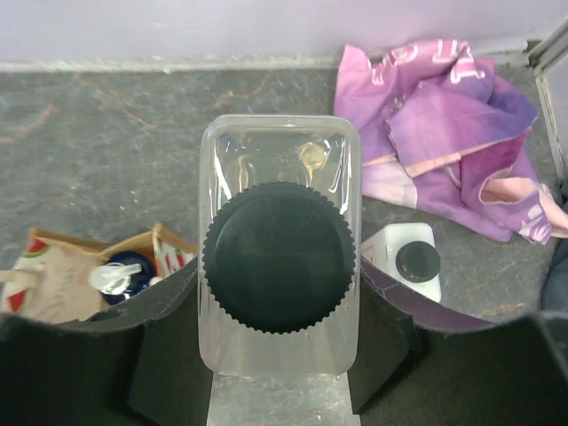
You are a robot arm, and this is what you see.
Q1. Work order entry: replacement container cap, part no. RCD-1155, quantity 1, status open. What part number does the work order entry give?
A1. RCD-1155

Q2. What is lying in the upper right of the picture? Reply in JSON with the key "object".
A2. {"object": "crumpled purple and pink cloth"}

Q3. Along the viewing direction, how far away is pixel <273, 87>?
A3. 538 millimetres

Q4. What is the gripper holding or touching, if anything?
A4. It is holding a clear, see-through container with a black ridged cap.

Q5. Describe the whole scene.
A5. A gripper holds a clear container with a black lid above a grey surface, seen from above. A crumpled purple and pink cloth lies at the upper right, with a white bottle with a black cap just below it. On the left is an open tan bag with something blue and white inside.

